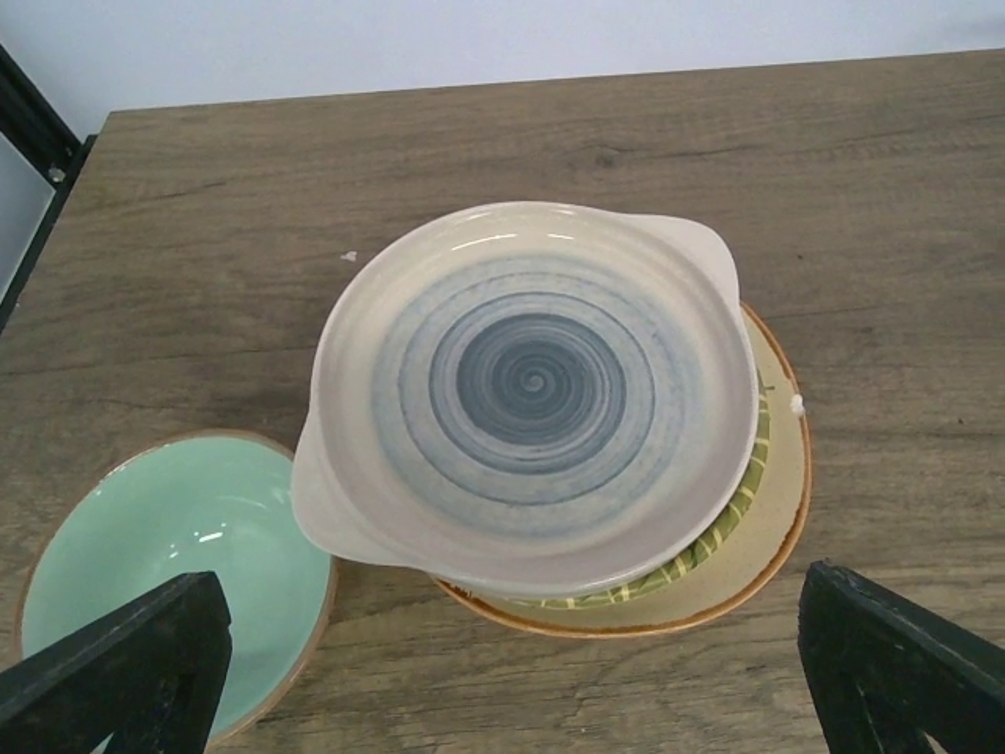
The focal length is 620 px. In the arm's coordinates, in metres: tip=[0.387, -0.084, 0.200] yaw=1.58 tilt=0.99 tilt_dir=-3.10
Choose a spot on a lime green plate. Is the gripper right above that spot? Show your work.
Lime green plate: at (735, 516)
Where the gripper would land: (541, 702)
Error right in the image ≈ 0.079 m
Error up in the image ≈ 0.060 m
Image right, in the arm's axes = (cos(yaw), sin(yaw)) = (cos(1.58), sin(1.58)) = (-0.009, 1.000)
Image up, in the arm's axes = (-sin(yaw), cos(yaw)) = (-1.000, -0.009)
Move = error right * image right + error up * image up = 0.079 * (-0.009, 1.000) + 0.060 * (-1.000, -0.009) = (-0.061, 0.078) m
New position = tip + move = (0.387, -0.084) + (-0.061, 0.078) = (0.326, -0.006) m
Distance to move = sqrt((-0.061)^2 + 0.078^2) = 0.099 m
Lined up (within 0.02 m)? 0.099 >= 0.02, so no
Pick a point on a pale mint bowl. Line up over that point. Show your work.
Pale mint bowl: at (157, 550)
Where the gripper would land: (541, 702)
Error right in the image ≈ -0.162 m
Error up in the image ≈ 0.057 m
Image right, in the arm's axes = (cos(yaw), sin(yaw)) = (cos(1.58), sin(1.58)) = (-0.009, 1.000)
Image up, in the arm's axes = (-sin(yaw), cos(yaw)) = (-1.000, -0.009)
Move = error right * image right + error up * image up = -0.162 * (-0.009, 1.000) + 0.057 * (-1.000, -0.009) = (-0.056, -0.163) m
New position = tip + move = (0.387, -0.084) + (-0.056, -0.163) = (0.331, -0.247) m
Distance to move = sqrt((-0.056)^2 + (-0.163)^2) = 0.172 m
Lined up already (within 0.02 m)? 0.172 >= 0.02, so no
